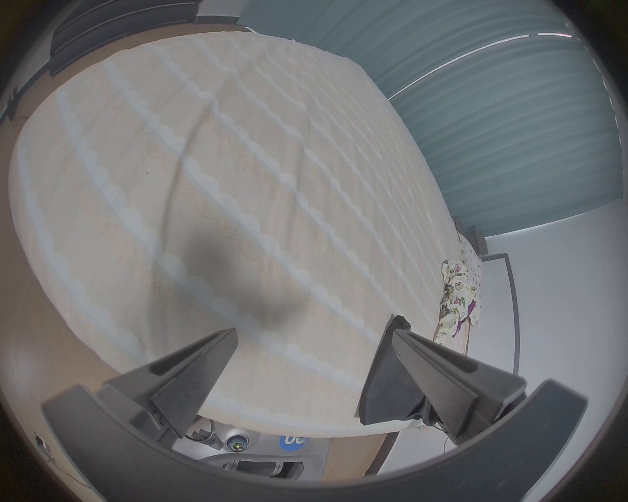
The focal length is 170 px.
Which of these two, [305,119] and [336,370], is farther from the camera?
[305,119]

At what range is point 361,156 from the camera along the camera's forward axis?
1.075 ft

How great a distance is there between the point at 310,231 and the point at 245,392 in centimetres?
18.6

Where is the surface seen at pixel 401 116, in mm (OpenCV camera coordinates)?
(709, -1081, 1038)

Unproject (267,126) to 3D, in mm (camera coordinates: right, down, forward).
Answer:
(-61, -167, 192)

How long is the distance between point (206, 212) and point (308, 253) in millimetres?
116

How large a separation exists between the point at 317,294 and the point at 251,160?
0.17 meters

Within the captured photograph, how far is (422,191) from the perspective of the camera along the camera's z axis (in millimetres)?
625

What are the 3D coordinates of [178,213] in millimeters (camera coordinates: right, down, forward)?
(-115, -32, 119)

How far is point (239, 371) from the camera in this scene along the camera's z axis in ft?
0.42

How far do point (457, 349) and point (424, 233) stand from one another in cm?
81.6

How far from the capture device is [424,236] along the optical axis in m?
0.50

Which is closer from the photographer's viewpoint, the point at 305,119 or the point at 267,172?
the point at 267,172

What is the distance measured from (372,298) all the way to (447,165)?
1.62m

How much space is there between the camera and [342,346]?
0.673ft

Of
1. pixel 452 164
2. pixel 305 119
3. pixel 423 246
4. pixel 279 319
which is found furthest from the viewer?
pixel 452 164

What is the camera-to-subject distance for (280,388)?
14.5 centimetres

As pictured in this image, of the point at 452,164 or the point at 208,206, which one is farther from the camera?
the point at 452,164

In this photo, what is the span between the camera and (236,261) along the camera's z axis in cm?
14.7

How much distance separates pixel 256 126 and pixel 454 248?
1.28 metres

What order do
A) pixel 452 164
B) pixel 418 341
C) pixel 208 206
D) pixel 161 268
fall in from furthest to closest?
pixel 452 164 → pixel 208 206 → pixel 161 268 → pixel 418 341

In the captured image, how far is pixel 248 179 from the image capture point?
0.545 ft

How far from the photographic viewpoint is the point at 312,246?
204 millimetres
